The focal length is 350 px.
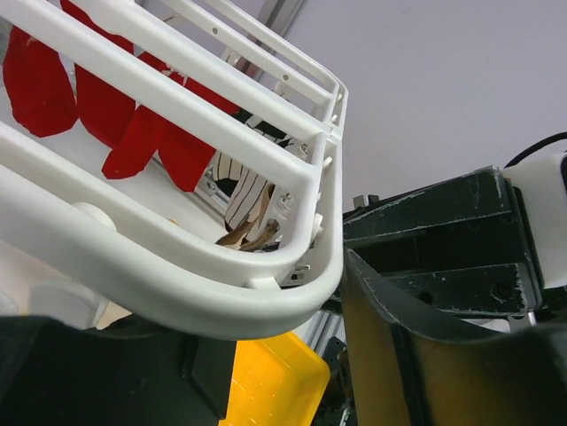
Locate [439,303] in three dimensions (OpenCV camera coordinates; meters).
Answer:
(0.070, 0.042, 0.159)

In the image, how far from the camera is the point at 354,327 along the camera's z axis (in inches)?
4.25

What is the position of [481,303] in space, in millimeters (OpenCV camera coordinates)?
(86, 40, 152)

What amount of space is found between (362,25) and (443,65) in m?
0.145

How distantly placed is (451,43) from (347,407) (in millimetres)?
600

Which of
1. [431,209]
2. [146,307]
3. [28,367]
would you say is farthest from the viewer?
[431,209]

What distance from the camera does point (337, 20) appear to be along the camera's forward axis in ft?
1.884

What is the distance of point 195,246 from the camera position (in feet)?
0.274

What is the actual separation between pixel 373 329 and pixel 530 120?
60.8 centimetres

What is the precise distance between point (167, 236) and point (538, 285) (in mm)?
157

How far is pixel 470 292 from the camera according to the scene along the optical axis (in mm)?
154

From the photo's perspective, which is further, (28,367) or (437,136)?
(437,136)

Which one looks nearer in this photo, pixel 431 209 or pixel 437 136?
pixel 431 209

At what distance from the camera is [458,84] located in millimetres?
552

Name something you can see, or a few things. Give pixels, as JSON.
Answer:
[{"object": "striped sock", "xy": [244, 191]}]

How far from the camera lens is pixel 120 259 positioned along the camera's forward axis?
69 millimetres

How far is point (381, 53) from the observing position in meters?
0.573

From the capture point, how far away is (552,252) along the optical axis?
0.521 feet
